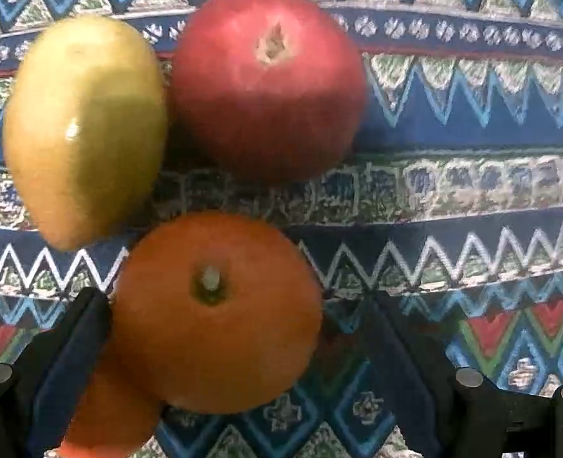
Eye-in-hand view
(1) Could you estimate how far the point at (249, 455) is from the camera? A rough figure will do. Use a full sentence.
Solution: The camera sees the point at (249, 455) at a depth of 0.14 meters.
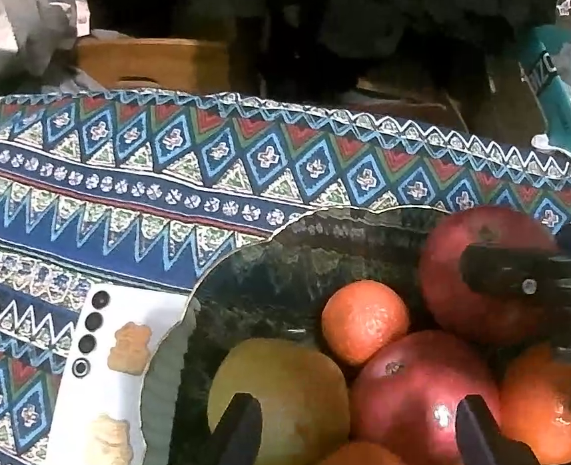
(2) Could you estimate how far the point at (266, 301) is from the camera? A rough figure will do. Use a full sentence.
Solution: The camera sees the point at (266, 301) at a depth of 0.24 meters.
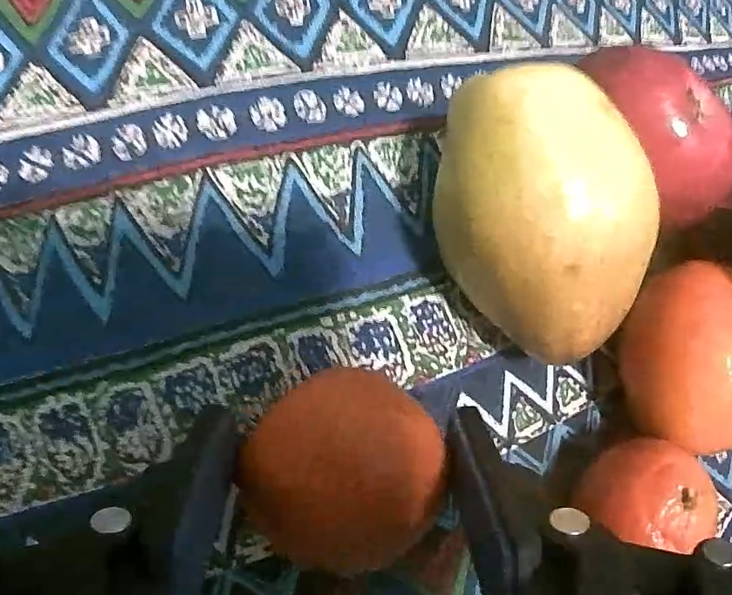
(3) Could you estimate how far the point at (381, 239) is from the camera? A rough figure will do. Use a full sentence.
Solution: The camera sees the point at (381, 239) at a depth of 0.16 meters.
